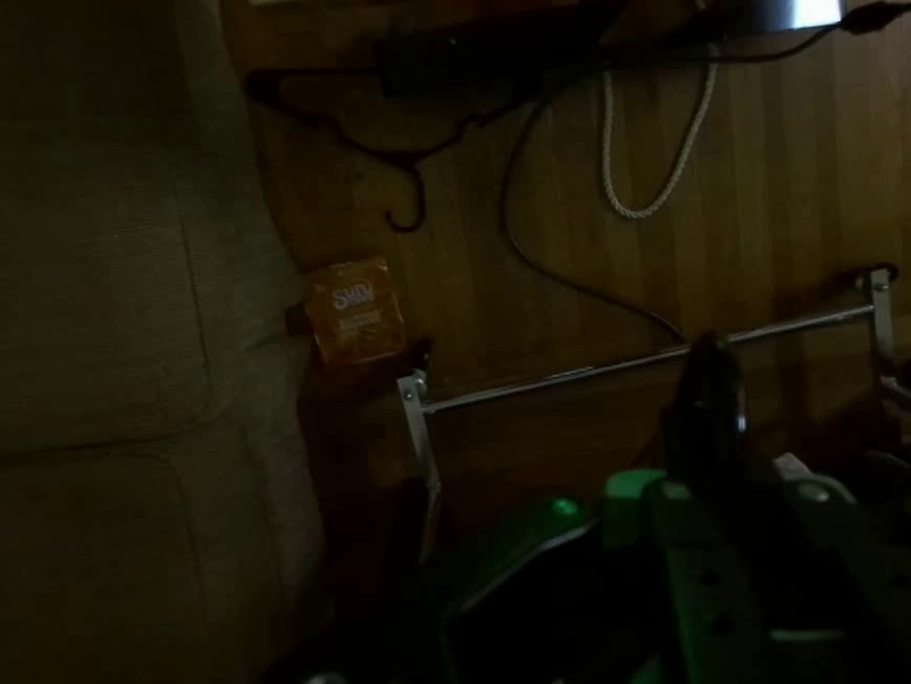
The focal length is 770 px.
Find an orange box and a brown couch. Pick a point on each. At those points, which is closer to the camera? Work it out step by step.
Orange box: pixel (355, 314), depth ≈ 117.5 cm
Brown couch: pixel (104, 536), depth ≈ 74.0 cm
Depths: 74.0 < 117.5
Closer to the camera: brown couch
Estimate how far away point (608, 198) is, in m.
1.17
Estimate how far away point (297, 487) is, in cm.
107.8
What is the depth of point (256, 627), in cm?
85.2
